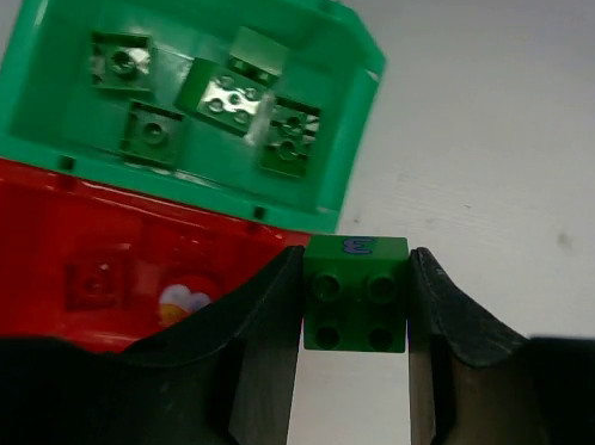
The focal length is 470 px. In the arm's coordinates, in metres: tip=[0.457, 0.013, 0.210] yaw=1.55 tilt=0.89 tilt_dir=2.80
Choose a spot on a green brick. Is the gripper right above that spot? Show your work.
Green brick: at (355, 274)
Where the gripper would land: (350, 258)
Gap right in the image ~ -0.004 m
Gap up in the image ~ -0.003 m
Image right, in the arm's axes = (cos(yaw), sin(yaw)) = (cos(1.55), sin(1.55)) = (0.021, 1.000)
Image up, in the arm's axes = (-sin(yaw), cos(yaw)) = (-1.000, 0.021)
Move = gap right * image right + gap up * image up = -0.004 * (0.021, 1.000) + (-0.003) * (-1.000, 0.021) = (0.003, -0.004) m
Target = tip + move = (0.457, 0.013) + (0.003, -0.004) = (0.460, 0.009) m
Length of the move = sqrt(0.003**2 + (-0.004)**2) = 0.005 m
Lined up (within 0.02 m)? 0.005 < 0.02, so yes
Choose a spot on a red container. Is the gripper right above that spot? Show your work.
Red container: at (87, 254)
Where the gripper would land: (350, 258)
Gap right in the image ~ -0.107 m
Gap up in the image ~ -0.022 m
Image right, in the arm's axes = (cos(yaw), sin(yaw)) = (cos(1.55), sin(1.55)) = (0.021, 1.000)
Image up, in the arm's axes = (-sin(yaw), cos(yaw)) = (-1.000, 0.021)
Move = gap right * image right + gap up * image up = -0.107 * (0.021, 1.000) + (-0.022) * (-1.000, 0.021) = (0.020, -0.107) m
Target = tip + move = (0.457, 0.013) + (0.020, -0.107) = (0.477, -0.094) m
Length of the move = sqrt(0.020**2 + (-0.107)**2) = 0.109 m
Lined up (within 0.02 m)? 0.109 >= 0.02, so no
